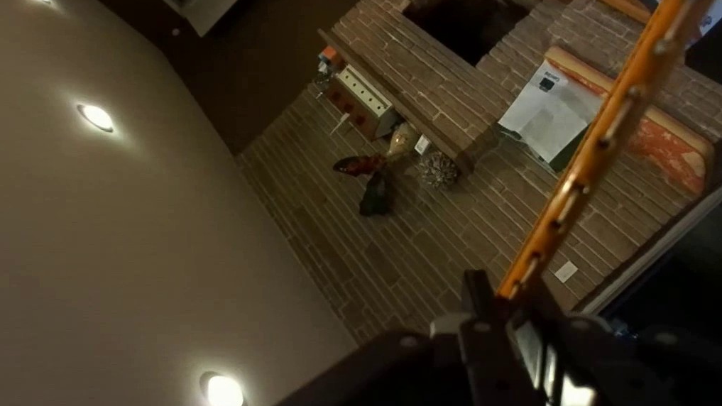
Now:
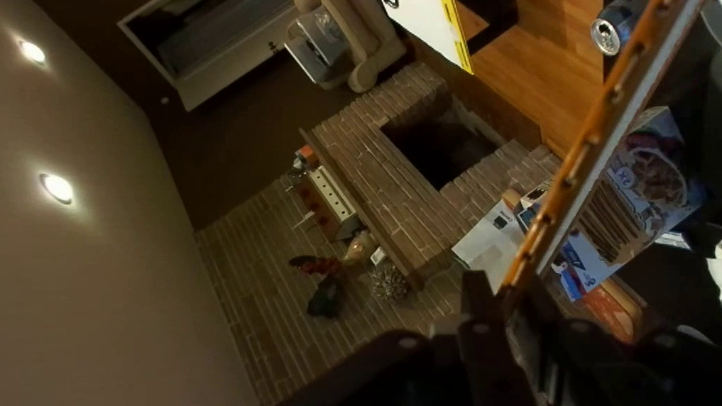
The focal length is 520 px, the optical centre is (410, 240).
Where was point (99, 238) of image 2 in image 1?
[146, 163]
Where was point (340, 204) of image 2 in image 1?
[374, 100]
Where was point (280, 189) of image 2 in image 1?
[310, 98]
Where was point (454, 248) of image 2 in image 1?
[500, 121]
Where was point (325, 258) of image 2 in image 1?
[368, 157]
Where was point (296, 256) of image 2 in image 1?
[339, 160]
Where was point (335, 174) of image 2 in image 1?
[363, 69]
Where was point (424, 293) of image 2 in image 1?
[475, 175]
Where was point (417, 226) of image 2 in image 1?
[458, 107]
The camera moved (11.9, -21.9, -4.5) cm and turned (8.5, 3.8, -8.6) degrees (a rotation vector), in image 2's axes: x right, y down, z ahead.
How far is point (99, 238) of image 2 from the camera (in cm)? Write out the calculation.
Match in image 1: (146, 163)
Lens distortion: small
Corrected for the turn = (146, 163) rotated by (-8.5, -3.8, 8.6) degrees = (115, 197)
Parallax in y = 197 - 238 = -41 px
Pixels from centre = 197 - 240 = -43 px
Depth = (focal length * move down - pixels from centre * move ahead) / parallax = (520 * (-21.9) - (-43) * (-4.5)) / (-41) = (-11388 - 193.5) / (-41) = -11581.5 / (-41) = 282.5 cm
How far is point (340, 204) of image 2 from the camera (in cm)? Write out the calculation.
Match in image 1: (374, 100)
Lens distortion: small
Corrected for the turn = (374, 100) rotated by (-8.5, -3.8, 8.6) degrees = (356, 173)
Parallax in y = 173 - 204 = -31 px
Pixels from centre = 173 - 240 = -67 px
Depth = (focal length * move down - pixels from centre * move ahead) / parallax = (520 * (-21.9) - (-67) * (-4.5)) / (-31) = (-11388 - 301.5) / (-31) = -11689.5 / (-31) = 377.1 cm
